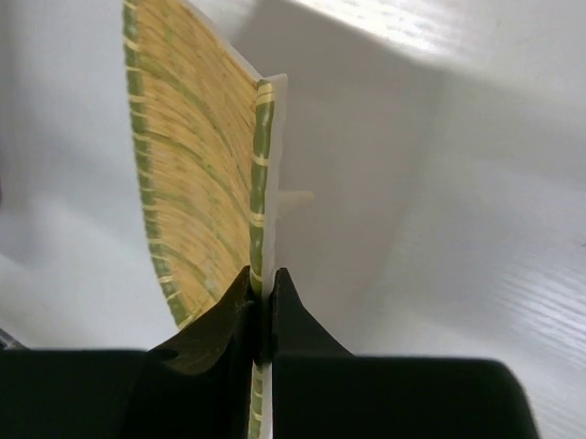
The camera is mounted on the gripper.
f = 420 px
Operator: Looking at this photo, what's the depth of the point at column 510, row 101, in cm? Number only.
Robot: 17.1
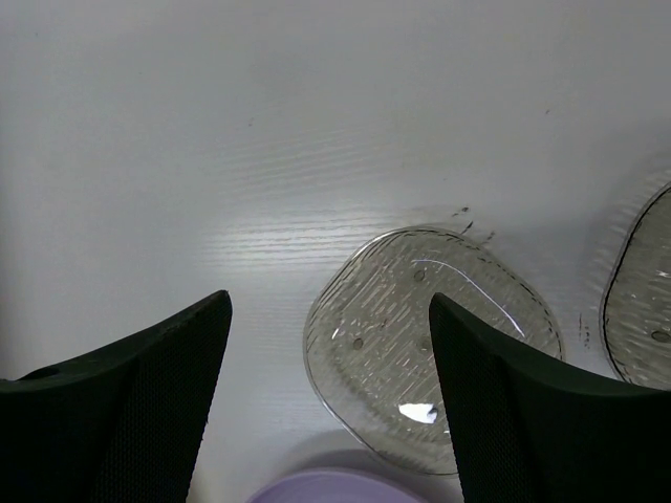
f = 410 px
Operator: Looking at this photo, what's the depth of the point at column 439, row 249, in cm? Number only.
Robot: 25.6
